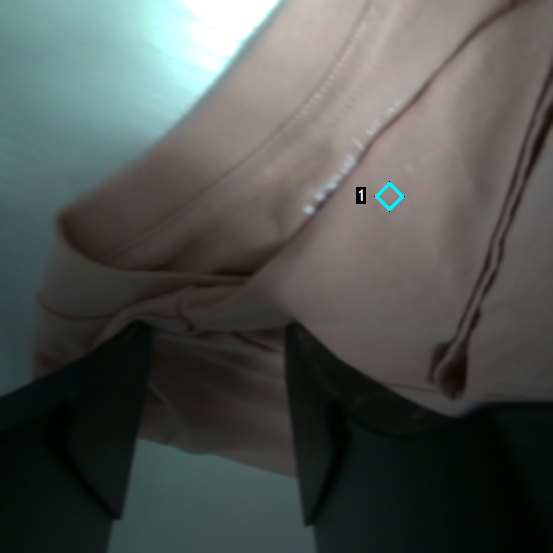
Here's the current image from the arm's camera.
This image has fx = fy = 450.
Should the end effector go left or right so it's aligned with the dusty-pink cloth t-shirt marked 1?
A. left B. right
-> B
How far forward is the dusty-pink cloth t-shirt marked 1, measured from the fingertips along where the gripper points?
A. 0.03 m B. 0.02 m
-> A
